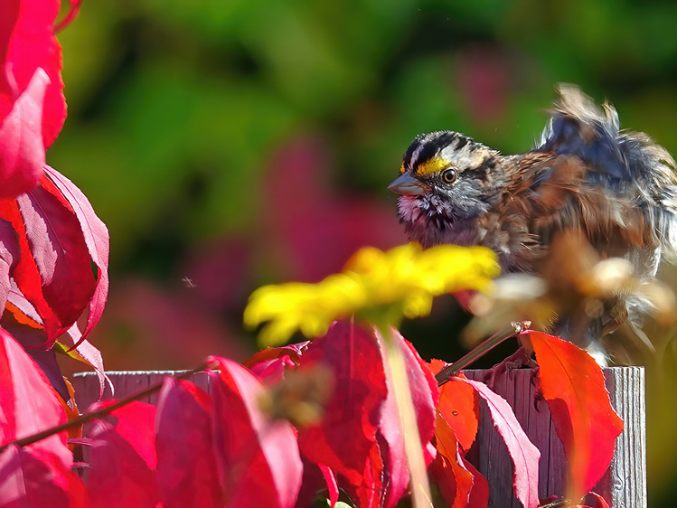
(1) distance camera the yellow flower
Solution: 0.298m
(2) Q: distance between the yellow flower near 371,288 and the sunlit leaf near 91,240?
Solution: 0.129m
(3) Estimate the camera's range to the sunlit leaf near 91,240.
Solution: 0.398m
